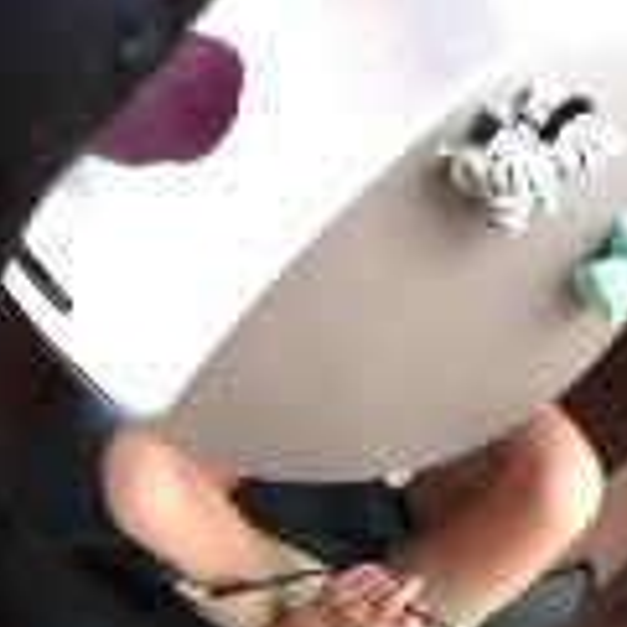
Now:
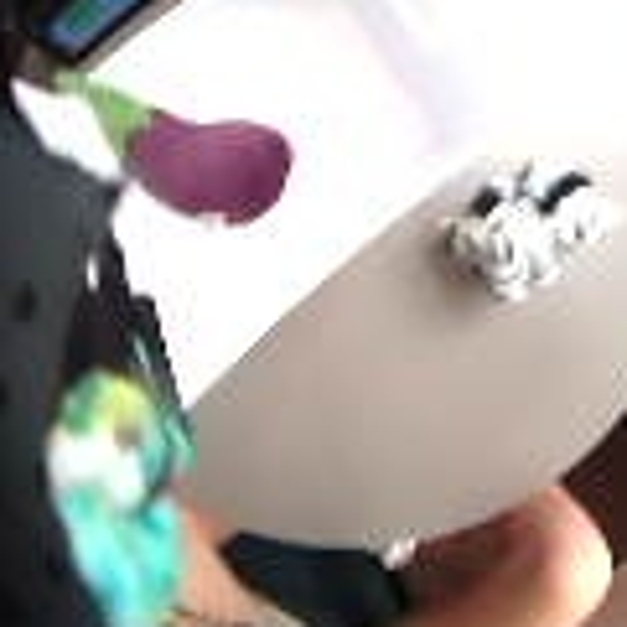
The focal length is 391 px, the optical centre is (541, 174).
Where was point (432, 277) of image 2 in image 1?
[431, 209]
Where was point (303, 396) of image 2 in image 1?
[306, 341]
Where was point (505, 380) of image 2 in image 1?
[506, 309]
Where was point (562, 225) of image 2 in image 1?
[563, 152]
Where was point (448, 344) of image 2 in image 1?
[449, 276]
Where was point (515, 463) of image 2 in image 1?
[517, 388]
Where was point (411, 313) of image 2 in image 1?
[412, 248]
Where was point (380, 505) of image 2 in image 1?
[390, 439]
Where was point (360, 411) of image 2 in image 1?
[365, 351]
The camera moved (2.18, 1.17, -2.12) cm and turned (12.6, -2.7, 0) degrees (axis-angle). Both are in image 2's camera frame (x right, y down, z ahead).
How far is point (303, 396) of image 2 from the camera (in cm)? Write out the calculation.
Same point in image 1: (306, 341)
Lens distortion: too large to triangulate
Depth ≈ 31.5 cm
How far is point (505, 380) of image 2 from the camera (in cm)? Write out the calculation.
Same point in image 1: (506, 309)
Lens distortion: too large to triangulate
Depth ≈ 42.7 cm
